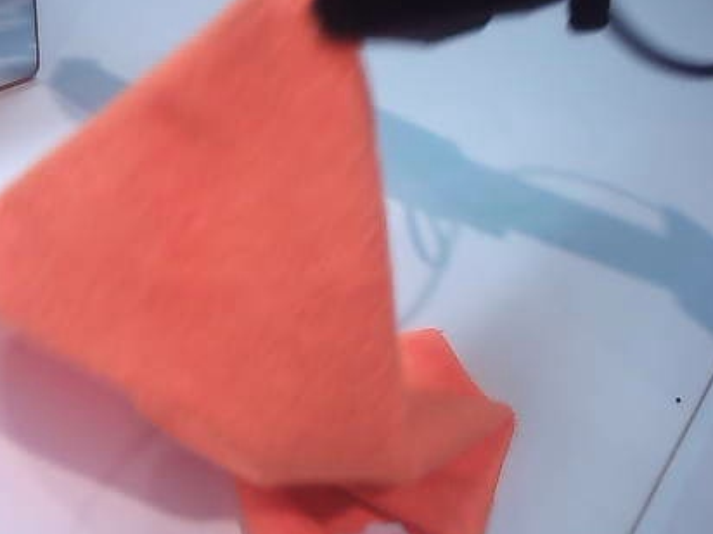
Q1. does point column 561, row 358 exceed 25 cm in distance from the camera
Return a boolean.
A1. True

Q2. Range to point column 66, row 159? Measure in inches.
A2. 9 in.

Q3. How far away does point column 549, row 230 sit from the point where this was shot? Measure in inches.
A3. 21 in.

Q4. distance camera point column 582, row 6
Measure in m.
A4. 0.25 m.

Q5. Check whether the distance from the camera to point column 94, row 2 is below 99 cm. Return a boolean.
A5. True

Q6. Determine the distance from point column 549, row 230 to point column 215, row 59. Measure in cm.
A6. 36 cm.

